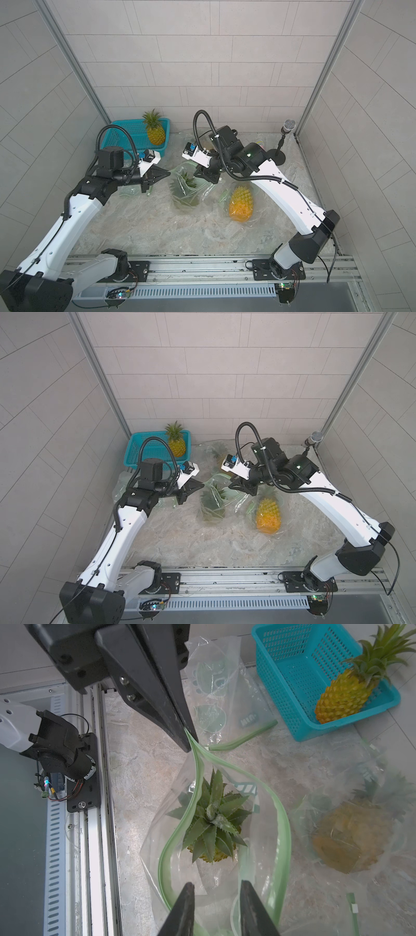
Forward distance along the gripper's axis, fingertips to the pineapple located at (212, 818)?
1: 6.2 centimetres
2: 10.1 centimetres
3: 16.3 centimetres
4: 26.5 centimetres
2
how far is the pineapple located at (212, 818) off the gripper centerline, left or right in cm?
Left by 0.6 centimetres
